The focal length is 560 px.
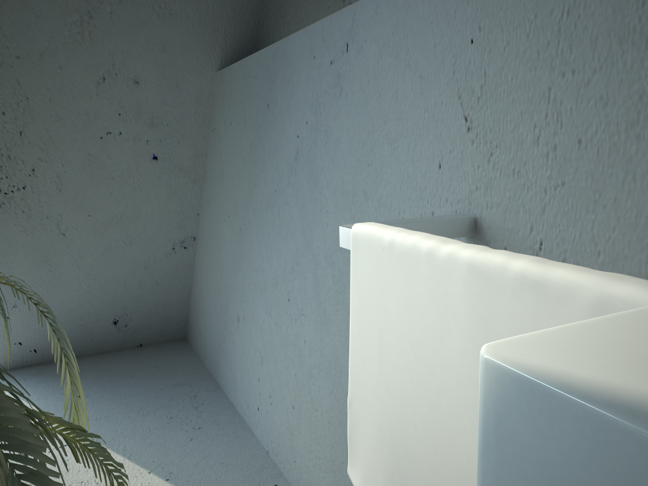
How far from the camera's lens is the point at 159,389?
2312 mm

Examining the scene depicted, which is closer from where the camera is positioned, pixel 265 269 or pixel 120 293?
pixel 265 269

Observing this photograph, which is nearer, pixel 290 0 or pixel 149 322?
pixel 290 0

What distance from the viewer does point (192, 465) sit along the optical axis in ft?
5.73

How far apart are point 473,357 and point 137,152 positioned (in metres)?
1.76

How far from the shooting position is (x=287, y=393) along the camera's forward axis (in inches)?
62.3

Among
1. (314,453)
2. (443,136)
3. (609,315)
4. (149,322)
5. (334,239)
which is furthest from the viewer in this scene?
(149,322)

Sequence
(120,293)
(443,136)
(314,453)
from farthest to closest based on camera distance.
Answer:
(120,293) → (314,453) → (443,136)

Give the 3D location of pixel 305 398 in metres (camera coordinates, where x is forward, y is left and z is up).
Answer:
(1.46, 0.05, -0.40)

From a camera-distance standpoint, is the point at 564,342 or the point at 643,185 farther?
the point at 643,185

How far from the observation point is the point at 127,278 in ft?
8.04

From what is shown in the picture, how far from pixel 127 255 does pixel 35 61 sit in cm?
91

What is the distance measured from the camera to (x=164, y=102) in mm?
1912

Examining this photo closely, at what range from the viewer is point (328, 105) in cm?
117

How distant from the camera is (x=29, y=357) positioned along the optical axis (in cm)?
257

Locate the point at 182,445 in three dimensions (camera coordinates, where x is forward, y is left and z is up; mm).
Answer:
(1870, 471, -674)

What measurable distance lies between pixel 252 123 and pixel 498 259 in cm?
126

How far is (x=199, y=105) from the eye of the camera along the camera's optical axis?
1971mm

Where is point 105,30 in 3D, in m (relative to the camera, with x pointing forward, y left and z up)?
(1.67, 0.65, 0.63)

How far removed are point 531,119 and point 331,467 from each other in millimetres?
989

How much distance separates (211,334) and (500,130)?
1877mm

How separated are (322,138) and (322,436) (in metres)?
0.72

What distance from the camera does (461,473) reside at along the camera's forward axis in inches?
21.2
